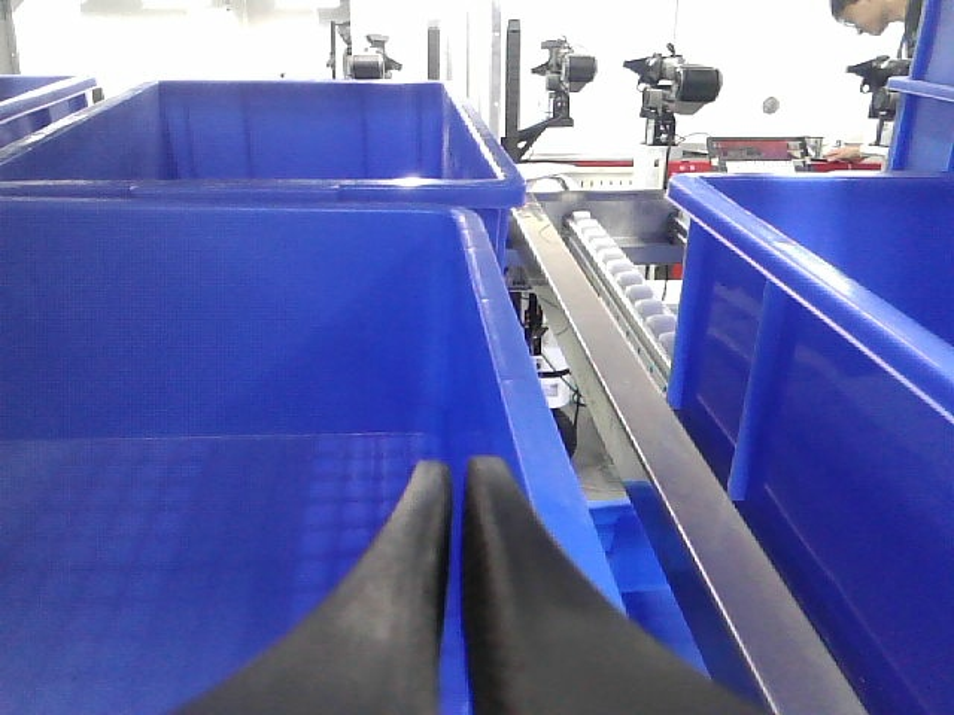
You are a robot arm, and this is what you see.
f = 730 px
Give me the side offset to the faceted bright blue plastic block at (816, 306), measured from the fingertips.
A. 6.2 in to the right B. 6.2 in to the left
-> A. 6.2 in to the right
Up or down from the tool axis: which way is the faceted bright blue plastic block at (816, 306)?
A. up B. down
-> B. down
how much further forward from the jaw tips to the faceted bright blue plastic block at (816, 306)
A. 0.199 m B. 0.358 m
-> A. 0.199 m
